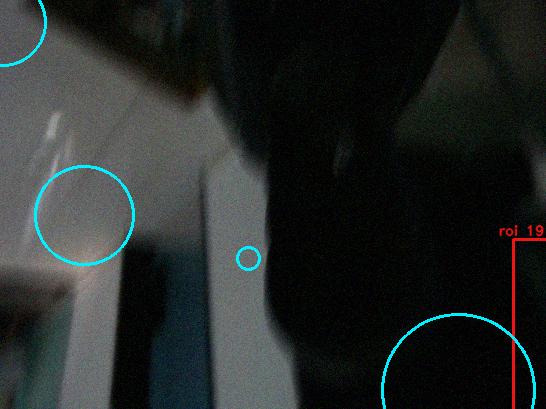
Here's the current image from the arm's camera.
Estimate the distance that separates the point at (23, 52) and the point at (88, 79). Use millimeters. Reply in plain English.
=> The vector from the point at (23, 52) to the point at (88, 79) has a length of 150 millimeters.
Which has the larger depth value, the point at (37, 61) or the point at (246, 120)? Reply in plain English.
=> Depth comparison of the point at (37, 61) and the point at (246, 120): the farther is the point at (37, 61).
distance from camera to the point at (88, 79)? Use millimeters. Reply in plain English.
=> From where the picture was taken, the point at (88, 79) is about 938 millimeters away.
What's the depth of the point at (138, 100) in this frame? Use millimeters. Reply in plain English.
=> The point at (138, 100) sits 964 millimeters from the camera.
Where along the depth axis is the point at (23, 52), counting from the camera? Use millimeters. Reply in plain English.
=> The point at (23, 52) lies at roughly 874 millimeters from the camera.
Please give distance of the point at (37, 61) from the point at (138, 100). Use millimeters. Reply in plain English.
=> In the real scene, the point at (37, 61) and the point at (138, 100) are separated by 262 millimeters, point to point.
